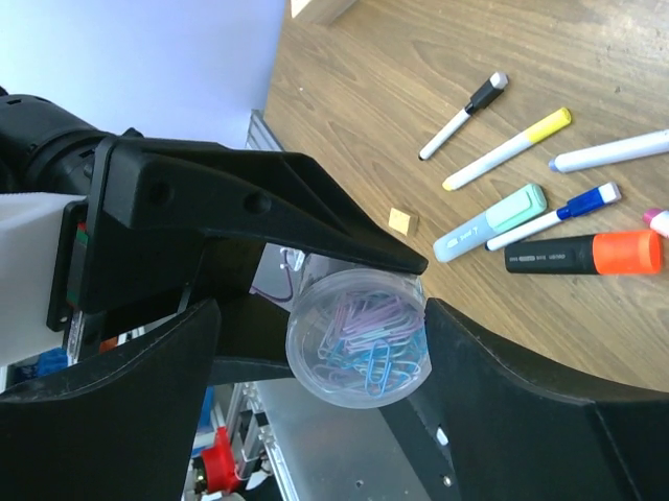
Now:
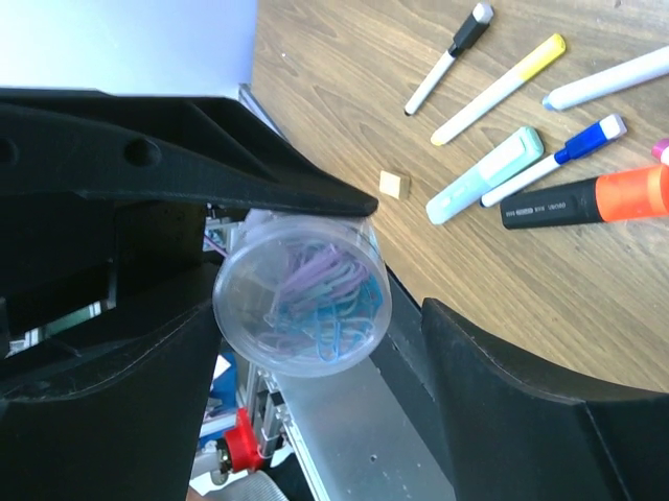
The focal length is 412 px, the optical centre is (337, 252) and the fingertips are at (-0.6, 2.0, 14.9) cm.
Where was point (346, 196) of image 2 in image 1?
[406, 255]
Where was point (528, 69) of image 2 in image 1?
[537, 134]
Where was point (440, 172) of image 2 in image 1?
[448, 215]
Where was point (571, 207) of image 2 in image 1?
[570, 258]
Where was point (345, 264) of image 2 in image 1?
[405, 314]
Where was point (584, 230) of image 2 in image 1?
[580, 279]
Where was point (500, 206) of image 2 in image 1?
[504, 251]
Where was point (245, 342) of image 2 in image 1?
[304, 372]
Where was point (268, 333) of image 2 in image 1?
[322, 365]
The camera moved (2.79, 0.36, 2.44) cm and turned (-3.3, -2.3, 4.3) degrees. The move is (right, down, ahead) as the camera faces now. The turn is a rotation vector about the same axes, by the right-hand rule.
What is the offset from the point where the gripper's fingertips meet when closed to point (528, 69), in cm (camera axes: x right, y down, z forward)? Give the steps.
In image 1: (537, 134)
Lens distortion: small
Corrected for the turn = (537, 134) rotated by (3.3, 2.3, -4.3) degrees = (551, 89)
Disparity in x = 551 - 528 = 23 px
Pixels from centre = 551 - 337 = 214 px
Depth = (focal length * move right - pixels from centre * move ahead) / disparity = (412 * 2.79 - 214 * 2.44) / 23 = (1149.48 - 522.16) / 23 = 627.32 / 23 = 27.3 cm
Right of the camera ~ 12.8 cm
Down from the camera ~ -12.3 cm
Offset = (right, down, depth) - fingertips = (12.8, -12.3, 27.3) - (-0.6, 2.0, 14.9) = (13.4, -14.3, 12.4) cm
Would closing now pinch that exact spot? no
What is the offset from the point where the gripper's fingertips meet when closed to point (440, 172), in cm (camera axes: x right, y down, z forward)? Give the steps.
In image 1: (448, 215)
Lens distortion: small
Corrected for the turn = (448, 215) rotated by (3.3, 2.3, -4.3) degrees = (463, 181)
Disparity in x = 463 - 440 = 23 px
Pixels from centre = 463 - 337 = 126 px
Depth = (focal length * move right - pixels from centre * move ahead) / disparity = (412 * 2.79 - 126 * 2.44) / 23 = (1149.48 - 307.44) / 23 = 842.04 / 23 = 36.6 cm
Right of the camera = (x - centre x) * depth / focal length = (440 - 337) * 36.6 / 412 = 9.2 cm
Down from the camera = (y - centre y) * depth / focal length = (172 - 252) * 36.6 / 412 = -7.1 cm
Offset = (right, down, depth) - fingertips = (9.2, -7.1, 36.6) - (-0.6, 2.0, 14.9) = (9.8, -9.1, 21.7) cm
Would closing now pinch that exact spot? no
